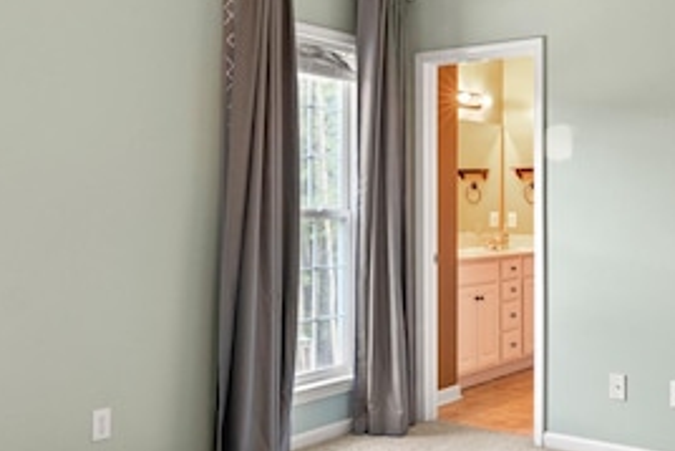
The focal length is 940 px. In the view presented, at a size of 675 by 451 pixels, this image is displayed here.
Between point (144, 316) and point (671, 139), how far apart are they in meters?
2.35

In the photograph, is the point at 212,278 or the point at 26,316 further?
the point at 212,278

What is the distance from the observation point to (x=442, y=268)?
5.31 meters

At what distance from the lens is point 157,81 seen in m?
3.85

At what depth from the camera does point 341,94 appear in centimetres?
483

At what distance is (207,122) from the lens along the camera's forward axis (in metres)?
4.05

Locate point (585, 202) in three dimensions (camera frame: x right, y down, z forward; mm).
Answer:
(1166, -107, 4293)

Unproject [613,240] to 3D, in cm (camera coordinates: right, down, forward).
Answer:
(127, 7, 419)

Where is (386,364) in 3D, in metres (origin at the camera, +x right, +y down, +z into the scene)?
(0.26, 0.70, 4.74)

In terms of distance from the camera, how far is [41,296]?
11.5 feet

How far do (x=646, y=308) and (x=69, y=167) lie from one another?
2.48 meters

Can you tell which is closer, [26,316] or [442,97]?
[26,316]

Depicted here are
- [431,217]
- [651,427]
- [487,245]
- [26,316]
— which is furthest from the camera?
[487,245]

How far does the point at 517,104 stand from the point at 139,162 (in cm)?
405

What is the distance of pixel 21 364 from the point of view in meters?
3.44

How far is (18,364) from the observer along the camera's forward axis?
11.3 ft

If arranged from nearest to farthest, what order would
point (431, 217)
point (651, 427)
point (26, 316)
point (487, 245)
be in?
1. point (26, 316)
2. point (651, 427)
3. point (431, 217)
4. point (487, 245)

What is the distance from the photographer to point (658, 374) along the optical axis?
404 centimetres

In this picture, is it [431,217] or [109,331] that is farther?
[431,217]

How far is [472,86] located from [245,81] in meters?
3.19

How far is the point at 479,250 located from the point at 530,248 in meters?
0.68

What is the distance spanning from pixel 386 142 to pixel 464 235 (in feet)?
8.12

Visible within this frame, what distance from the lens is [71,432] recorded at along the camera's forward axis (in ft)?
11.9
